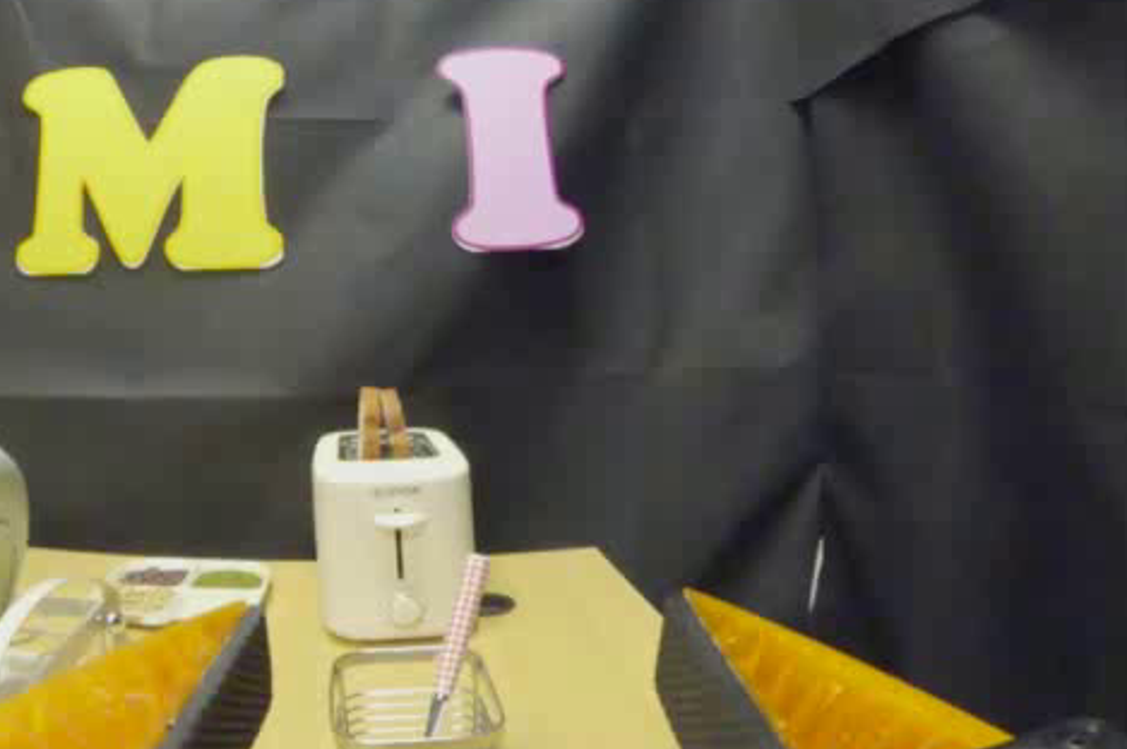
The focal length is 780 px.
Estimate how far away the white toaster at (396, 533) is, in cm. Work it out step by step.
Actual span ≈ 11.9 cm
Opposite edges: (315, 538), (471, 529)
Apparent span = √((471 − 315)² + (538 − 529)²) = 156 px
Depth = focal length × actual span / apparent span = 780 × 11.9 / 156 = 59.5 cm
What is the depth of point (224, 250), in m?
0.915
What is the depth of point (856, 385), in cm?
89.4
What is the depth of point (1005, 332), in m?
0.627
